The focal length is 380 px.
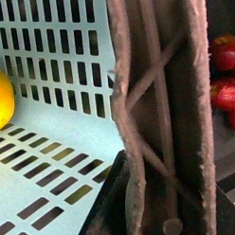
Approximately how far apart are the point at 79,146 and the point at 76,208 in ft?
0.212

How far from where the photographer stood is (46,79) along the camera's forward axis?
0.320 meters

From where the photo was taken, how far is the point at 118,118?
0.067 m

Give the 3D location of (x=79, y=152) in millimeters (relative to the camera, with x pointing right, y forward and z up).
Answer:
(-30, 303, -28)

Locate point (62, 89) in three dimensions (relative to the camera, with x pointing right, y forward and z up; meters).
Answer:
(-0.046, 0.314, 0.024)

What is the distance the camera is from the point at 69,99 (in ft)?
1.028

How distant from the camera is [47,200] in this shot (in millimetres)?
262

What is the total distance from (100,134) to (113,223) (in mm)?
230

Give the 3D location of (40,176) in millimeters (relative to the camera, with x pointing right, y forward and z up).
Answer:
(-57, 282, -43)

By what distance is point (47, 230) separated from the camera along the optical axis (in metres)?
0.240

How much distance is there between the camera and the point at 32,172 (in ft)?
0.937

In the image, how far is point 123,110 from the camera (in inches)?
2.61

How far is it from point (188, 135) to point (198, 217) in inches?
0.56

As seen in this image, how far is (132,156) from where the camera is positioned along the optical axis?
0.223ft

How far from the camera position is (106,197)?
8.4cm
